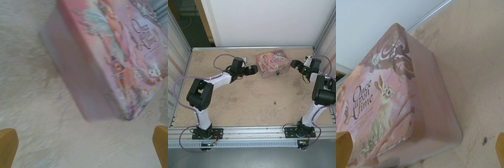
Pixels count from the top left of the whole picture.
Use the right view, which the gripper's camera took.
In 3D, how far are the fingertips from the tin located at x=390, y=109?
Approximately 2.4in
